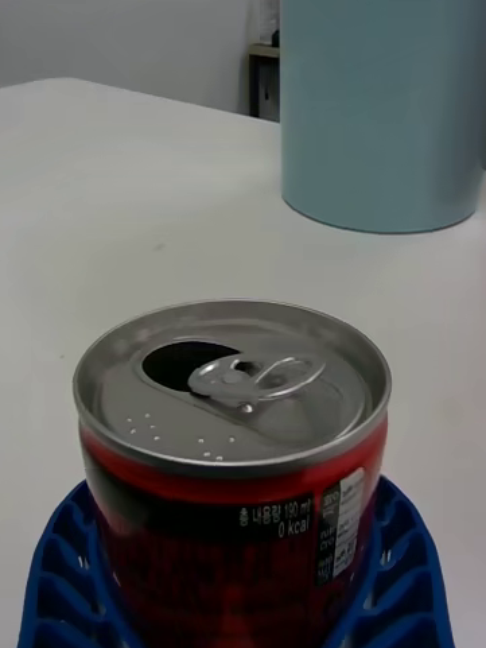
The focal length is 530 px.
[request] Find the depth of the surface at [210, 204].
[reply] 15.8 in.
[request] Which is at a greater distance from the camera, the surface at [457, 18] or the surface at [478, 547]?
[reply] The surface at [457, 18].
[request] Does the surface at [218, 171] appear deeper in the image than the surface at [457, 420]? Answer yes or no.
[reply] Yes.
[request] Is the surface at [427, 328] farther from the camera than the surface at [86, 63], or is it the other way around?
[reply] The surface at [86, 63].
